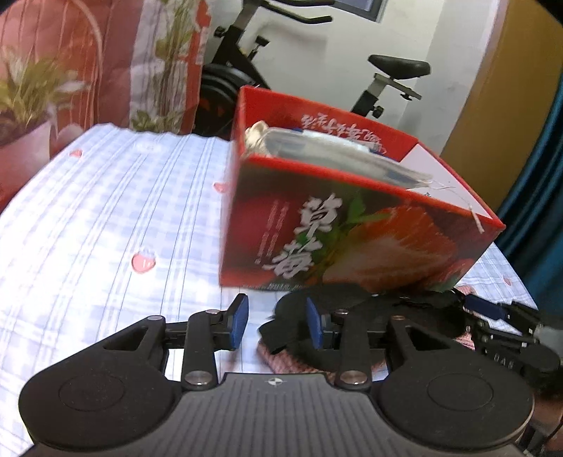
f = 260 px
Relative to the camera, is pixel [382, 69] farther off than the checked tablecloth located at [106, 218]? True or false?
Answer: True
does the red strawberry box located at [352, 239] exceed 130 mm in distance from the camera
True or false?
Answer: True
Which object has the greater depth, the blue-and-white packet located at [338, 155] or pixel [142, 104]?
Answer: Pixel [142, 104]
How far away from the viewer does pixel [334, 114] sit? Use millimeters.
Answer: 348 mm
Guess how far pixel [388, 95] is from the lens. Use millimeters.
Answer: 1079 mm
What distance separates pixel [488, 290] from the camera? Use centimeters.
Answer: 34 cm
